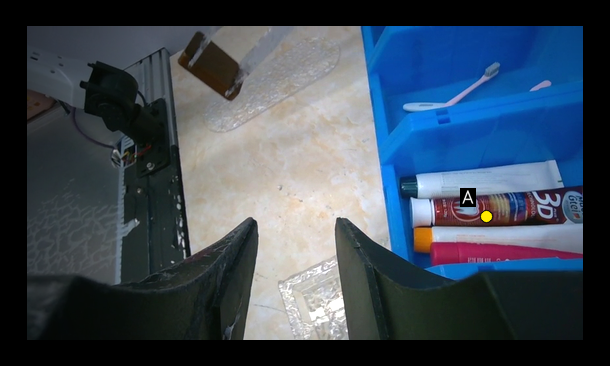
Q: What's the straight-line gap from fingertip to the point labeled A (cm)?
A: 24.3cm
